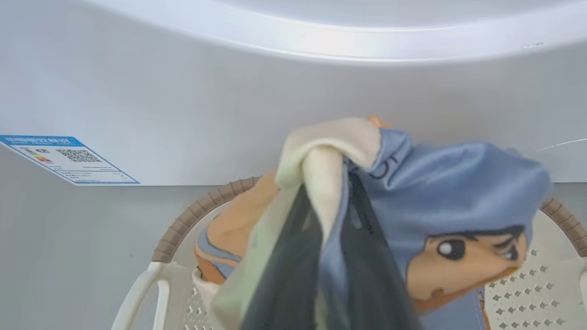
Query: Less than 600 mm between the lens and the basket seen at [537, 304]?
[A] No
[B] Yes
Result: [B] Yes
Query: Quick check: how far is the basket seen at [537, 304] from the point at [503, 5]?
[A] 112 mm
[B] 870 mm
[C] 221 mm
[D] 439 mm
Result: [C] 221 mm
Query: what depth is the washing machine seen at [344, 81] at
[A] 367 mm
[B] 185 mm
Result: [B] 185 mm
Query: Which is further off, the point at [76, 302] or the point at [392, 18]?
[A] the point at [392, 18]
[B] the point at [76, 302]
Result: [B] the point at [76, 302]
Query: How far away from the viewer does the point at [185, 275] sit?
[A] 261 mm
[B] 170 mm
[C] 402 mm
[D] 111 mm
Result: [A] 261 mm
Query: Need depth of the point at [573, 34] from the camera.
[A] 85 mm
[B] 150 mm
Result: [B] 150 mm
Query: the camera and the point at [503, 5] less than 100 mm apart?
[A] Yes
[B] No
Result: [B] No
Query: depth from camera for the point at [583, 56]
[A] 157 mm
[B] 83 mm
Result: [A] 157 mm
